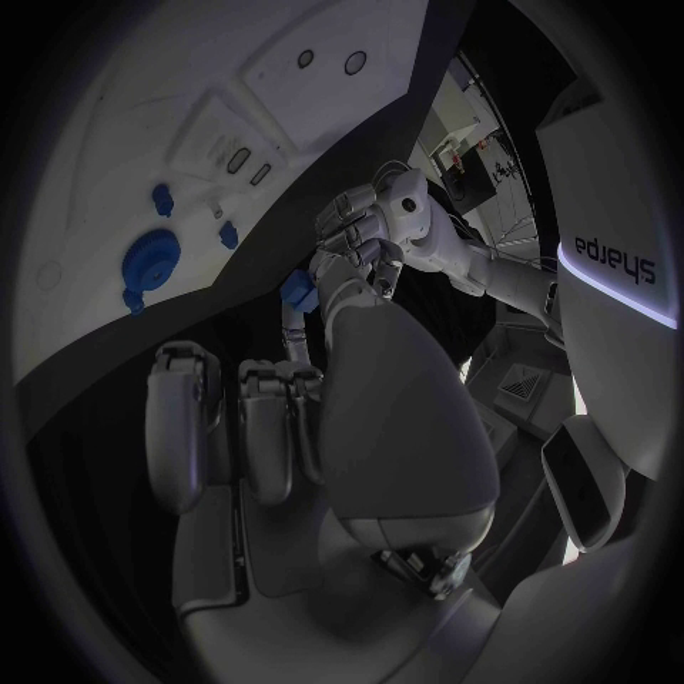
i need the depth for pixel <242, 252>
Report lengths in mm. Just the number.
294
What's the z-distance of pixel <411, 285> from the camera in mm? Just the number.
1147
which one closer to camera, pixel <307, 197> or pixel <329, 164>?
pixel <329, 164>
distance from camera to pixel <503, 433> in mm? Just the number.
1854
